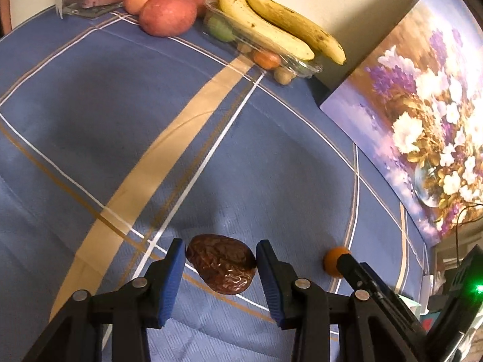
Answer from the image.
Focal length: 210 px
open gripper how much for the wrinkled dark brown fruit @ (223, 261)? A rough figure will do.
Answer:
around 42 millimeters
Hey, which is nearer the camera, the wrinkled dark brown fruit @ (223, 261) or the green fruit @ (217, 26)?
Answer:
the wrinkled dark brown fruit
